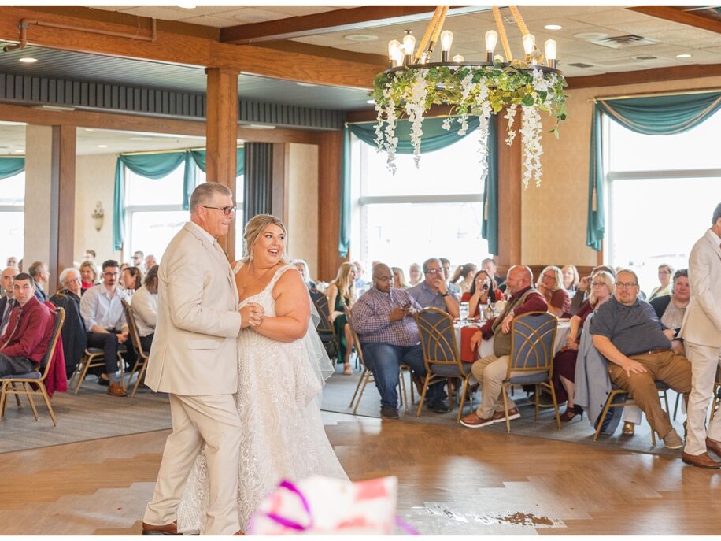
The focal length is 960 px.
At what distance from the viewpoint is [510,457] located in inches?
255

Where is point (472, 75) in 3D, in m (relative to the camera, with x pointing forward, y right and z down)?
(5.31, 0.62, -1.08)

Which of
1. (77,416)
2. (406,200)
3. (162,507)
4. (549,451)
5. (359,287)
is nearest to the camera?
(162,507)

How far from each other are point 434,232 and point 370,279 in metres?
1.28

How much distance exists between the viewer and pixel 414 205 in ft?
51.4

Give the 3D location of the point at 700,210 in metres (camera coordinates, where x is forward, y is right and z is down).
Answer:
(12.32, 4.35, -0.76)

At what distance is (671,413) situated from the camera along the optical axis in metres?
8.25

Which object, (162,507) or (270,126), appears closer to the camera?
(162,507)

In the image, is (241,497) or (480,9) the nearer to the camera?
(241,497)

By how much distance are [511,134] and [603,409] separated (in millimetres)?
2343

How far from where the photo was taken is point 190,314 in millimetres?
4112

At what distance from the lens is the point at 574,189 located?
12795mm

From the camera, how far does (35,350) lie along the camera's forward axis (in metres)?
7.47

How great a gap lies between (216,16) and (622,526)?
227 inches

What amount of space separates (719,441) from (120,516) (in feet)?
12.7

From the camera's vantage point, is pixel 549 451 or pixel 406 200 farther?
pixel 406 200

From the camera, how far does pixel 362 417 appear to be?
26.2ft

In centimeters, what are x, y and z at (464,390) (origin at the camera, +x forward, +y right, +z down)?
(780, 85, 98)

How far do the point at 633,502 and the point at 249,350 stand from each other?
7.74 feet

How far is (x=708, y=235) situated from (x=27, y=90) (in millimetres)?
8959

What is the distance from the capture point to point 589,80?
12.4 m

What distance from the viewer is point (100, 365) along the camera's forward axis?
951cm

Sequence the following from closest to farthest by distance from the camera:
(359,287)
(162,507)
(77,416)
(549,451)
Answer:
(162,507) < (549,451) < (77,416) < (359,287)
